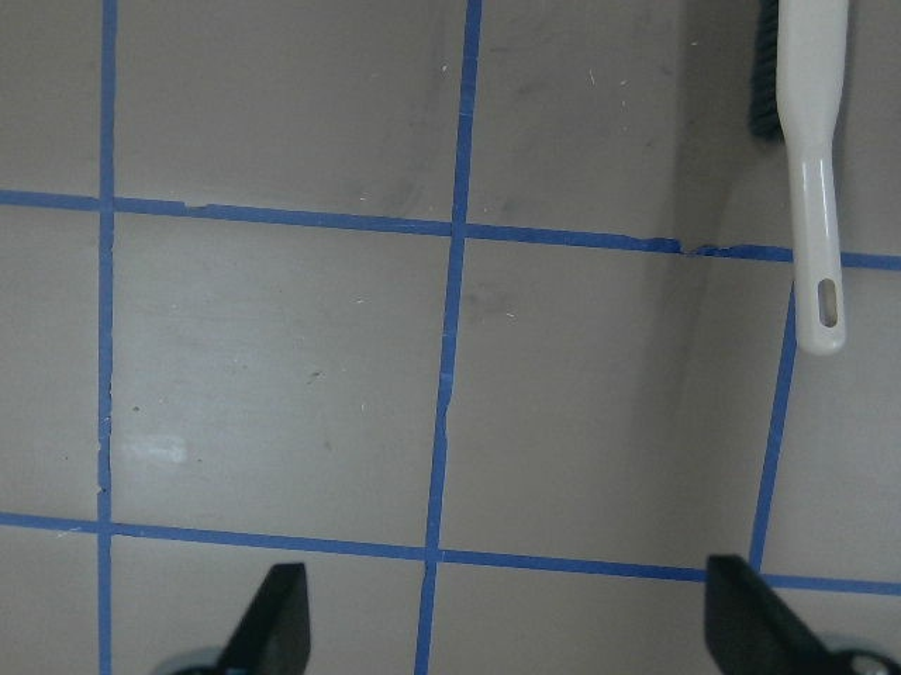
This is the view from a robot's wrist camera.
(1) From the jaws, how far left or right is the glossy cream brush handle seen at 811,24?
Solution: About 191 mm right, I think.
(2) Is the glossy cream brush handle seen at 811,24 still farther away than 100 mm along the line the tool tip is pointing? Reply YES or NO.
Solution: YES
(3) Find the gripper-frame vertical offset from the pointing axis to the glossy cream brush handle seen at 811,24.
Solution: Go 215 mm up.
